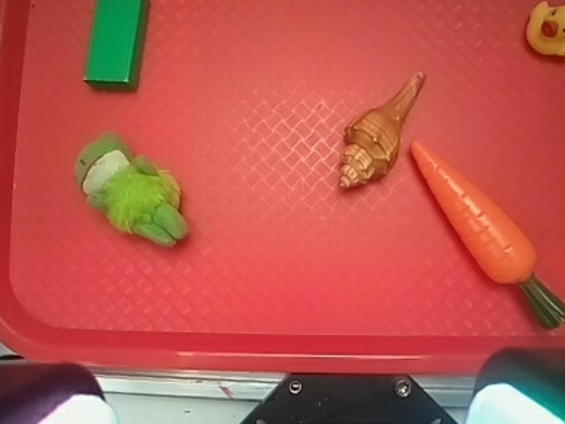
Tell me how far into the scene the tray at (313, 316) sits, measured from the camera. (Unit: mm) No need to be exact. 271
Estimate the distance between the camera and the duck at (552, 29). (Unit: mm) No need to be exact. 280
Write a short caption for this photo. A spiral seashell, a toy carrot, a fuzzy toy and a few other small items lie spread out on a tray.
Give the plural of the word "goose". Geese
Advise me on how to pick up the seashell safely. Grip it gently around its wider middle, since the thin, pointed end could snap under pressure.
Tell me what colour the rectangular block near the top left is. The rectangular block is green.
